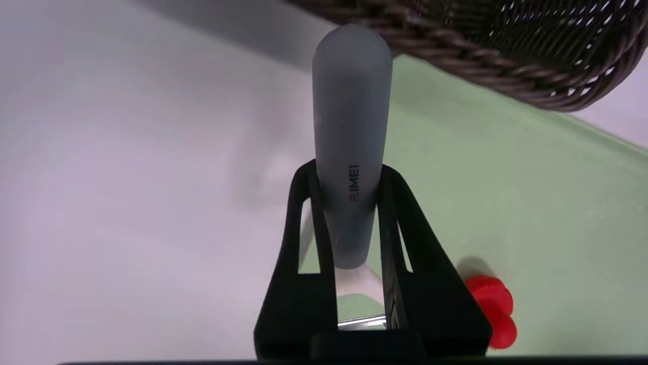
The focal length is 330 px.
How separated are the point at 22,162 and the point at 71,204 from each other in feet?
0.135

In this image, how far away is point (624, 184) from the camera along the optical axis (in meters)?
0.268

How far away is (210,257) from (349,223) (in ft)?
0.522

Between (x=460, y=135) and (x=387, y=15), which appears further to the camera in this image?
(x=460, y=135)

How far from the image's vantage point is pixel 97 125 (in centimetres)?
22.6

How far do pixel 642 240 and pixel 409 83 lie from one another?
9.68 inches

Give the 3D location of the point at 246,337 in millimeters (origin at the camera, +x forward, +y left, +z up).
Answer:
(260, 62, -123)

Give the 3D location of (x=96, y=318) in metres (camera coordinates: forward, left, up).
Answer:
(0.247, 0.173, -0.102)

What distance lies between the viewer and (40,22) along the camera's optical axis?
0.697 ft

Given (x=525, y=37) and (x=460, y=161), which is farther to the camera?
(x=460, y=161)

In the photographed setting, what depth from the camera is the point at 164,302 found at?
250 millimetres

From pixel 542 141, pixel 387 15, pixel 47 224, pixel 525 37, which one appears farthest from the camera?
pixel 542 141

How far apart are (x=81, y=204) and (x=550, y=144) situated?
35.9 cm

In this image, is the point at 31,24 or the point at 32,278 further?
the point at 32,278

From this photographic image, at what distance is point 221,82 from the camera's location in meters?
0.229

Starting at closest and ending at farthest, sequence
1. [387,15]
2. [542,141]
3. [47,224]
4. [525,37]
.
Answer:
[387,15]
[525,37]
[47,224]
[542,141]

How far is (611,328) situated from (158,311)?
0.387m

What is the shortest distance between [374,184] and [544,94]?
0.339 ft

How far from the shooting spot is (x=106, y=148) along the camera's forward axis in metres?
0.229

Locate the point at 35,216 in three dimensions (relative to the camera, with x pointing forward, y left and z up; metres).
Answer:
(0.231, 0.207, -0.023)

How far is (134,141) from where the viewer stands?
230 mm

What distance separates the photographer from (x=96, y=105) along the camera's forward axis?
0.224 meters

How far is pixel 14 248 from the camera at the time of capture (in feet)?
0.766
